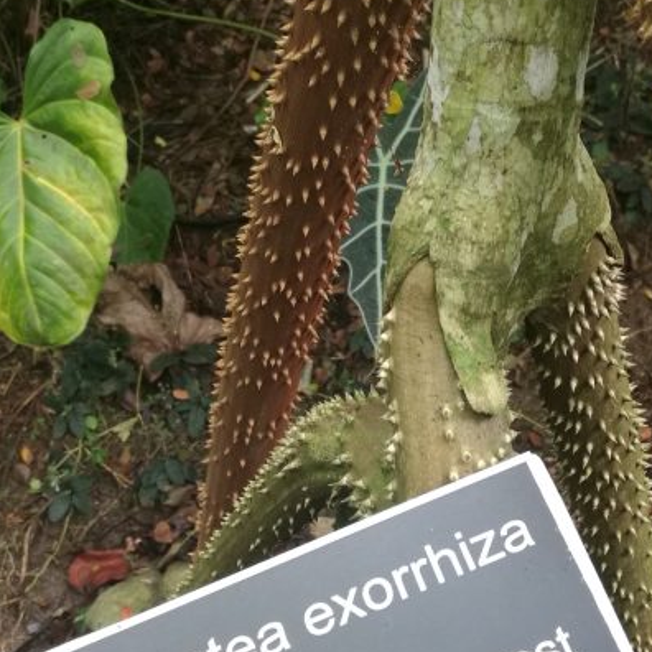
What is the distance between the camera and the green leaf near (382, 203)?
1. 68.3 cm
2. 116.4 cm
2.
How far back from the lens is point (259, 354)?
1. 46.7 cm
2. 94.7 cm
2.
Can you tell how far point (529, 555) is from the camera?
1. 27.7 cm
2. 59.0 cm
2.
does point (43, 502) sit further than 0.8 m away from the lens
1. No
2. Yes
2.
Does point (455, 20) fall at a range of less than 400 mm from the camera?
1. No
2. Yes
1.
